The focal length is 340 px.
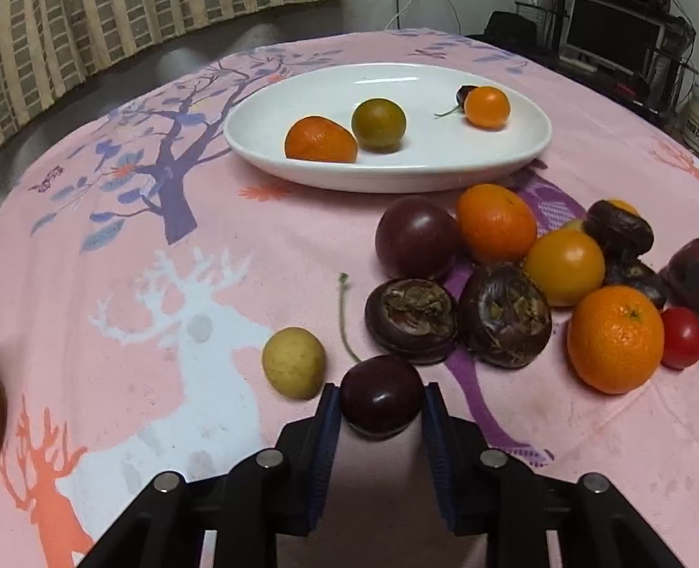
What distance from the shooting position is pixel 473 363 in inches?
5.15

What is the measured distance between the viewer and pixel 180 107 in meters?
0.378

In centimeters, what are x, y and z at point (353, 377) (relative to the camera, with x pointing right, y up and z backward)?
(0.1, -3.1, -11.3)

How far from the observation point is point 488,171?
16.7 centimetres

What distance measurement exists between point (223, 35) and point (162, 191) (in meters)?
0.902

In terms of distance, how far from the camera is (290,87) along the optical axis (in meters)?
0.302

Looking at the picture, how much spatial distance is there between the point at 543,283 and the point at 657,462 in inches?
3.84

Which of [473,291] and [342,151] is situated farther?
[342,151]

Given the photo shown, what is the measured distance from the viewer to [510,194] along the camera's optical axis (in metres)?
0.150

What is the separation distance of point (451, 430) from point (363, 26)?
1275 mm

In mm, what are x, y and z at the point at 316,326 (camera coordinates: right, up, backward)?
(-14, -18, -148)

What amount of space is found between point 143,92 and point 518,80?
3.251 feet

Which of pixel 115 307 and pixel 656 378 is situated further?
pixel 115 307

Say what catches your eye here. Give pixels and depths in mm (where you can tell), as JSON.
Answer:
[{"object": "white plate", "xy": [529, 148]}, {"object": "tabletop", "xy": [635, 490], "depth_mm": 79}, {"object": "dark cherry", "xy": [381, 396], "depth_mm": 105}]

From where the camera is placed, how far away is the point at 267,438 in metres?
0.116

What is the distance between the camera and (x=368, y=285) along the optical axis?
0.523 feet

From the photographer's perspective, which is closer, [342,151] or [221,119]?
[342,151]

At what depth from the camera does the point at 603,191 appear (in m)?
0.203
